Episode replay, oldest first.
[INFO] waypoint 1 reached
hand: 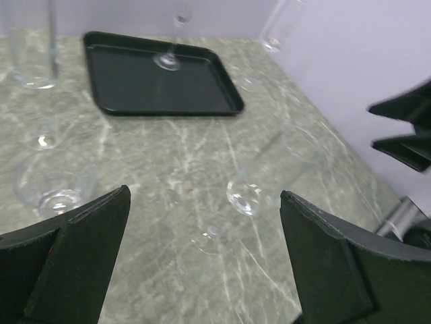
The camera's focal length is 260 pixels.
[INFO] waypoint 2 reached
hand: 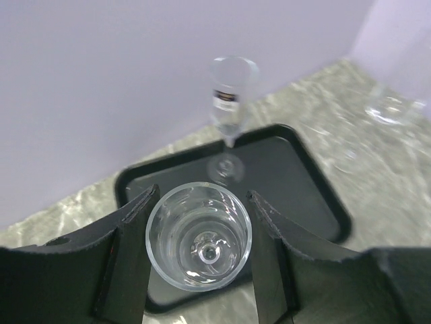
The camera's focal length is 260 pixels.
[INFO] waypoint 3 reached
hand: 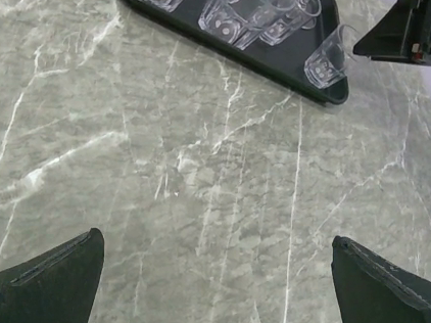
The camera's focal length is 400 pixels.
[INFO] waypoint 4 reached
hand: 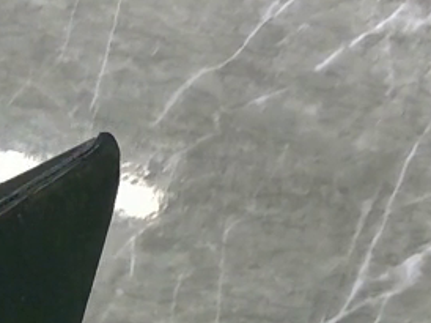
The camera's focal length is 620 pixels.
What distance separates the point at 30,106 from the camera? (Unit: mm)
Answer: The depth is 344 mm.
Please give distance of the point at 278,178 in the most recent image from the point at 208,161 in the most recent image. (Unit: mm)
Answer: About 42 mm.
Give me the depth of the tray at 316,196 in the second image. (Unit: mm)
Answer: About 451 mm from the camera.
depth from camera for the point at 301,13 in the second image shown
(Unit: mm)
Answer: I'd say 451 mm.
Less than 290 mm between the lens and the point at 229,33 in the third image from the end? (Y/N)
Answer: N
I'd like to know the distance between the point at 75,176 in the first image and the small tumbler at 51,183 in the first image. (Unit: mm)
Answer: 35 mm or so.
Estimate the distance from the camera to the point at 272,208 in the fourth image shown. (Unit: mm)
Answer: Estimated at 354 mm.
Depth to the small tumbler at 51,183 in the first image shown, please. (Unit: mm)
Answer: It's roughly 383 mm from the lens.
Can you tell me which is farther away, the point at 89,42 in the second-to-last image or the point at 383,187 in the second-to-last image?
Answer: The point at 383,187 in the second-to-last image, I'd say.
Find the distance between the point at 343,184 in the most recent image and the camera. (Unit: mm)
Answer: Somewhere near 362 mm.
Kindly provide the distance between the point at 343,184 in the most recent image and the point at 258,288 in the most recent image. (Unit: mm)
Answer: About 77 mm apart.
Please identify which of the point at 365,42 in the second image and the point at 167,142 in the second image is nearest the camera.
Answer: The point at 167,142 in the second image is closest.
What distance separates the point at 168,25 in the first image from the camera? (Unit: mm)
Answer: Close to 700 mm.
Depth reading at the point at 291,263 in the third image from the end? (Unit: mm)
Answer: About 65 mm from the camera.
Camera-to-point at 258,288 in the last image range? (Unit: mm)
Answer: Approximately 345 mm.
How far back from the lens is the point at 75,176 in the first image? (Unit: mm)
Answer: 405 mm or so.
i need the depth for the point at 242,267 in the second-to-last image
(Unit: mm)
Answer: I'd say 378 mm.
